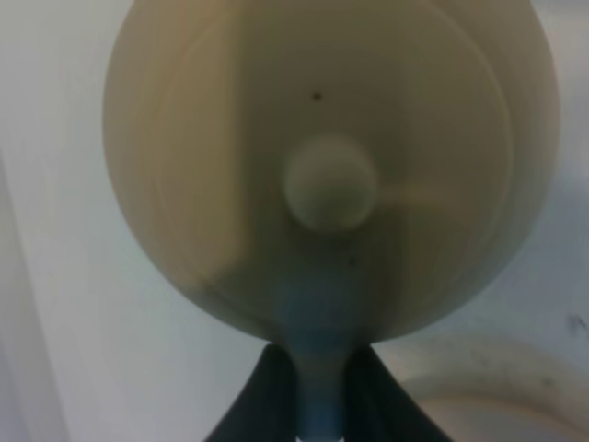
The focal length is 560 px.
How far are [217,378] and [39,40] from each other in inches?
7.07

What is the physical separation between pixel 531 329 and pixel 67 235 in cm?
23.4

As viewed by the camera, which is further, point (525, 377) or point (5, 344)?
point (5, 344)

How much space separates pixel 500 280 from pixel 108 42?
181 mm

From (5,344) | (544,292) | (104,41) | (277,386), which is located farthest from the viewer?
(5,344)

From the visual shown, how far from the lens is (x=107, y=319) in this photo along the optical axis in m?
0.308

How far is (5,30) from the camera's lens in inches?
10.65

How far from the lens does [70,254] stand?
1.002ft

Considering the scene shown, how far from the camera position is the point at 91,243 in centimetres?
29.2

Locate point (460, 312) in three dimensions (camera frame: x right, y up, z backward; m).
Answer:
(0.055, -0.030, -0.191)

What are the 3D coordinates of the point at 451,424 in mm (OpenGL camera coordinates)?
(55, -72, -204)

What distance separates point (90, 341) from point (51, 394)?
47 millimetres

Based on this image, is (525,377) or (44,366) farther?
(44,366)

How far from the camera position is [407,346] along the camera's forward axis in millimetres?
209

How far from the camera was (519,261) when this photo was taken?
0.175 meters

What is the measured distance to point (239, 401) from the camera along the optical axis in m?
0.096

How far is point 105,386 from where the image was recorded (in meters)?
0.329

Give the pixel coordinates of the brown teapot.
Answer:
[330, 182]
